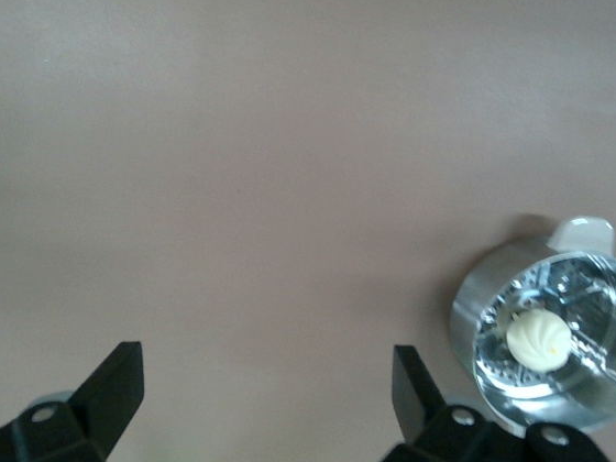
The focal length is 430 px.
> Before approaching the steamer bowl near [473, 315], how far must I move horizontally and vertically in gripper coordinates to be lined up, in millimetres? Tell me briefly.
Shift 223 millimeters right and 119 millimeters down.
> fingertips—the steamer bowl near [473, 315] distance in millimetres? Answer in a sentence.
Measured from the fingertips, the steamer bowl is 417 millimeters away.
